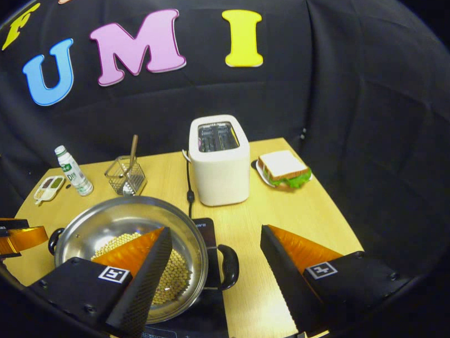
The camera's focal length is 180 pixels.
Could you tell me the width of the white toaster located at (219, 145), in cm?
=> roughly 11.2 centimeters
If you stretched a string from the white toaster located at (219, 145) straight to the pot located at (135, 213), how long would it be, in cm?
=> It comes to 22.5 centimeters.
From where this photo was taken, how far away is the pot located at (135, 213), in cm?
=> Close to 29.1 centimeters.
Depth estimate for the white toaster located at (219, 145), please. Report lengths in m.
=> Maybe 0.362 meters.
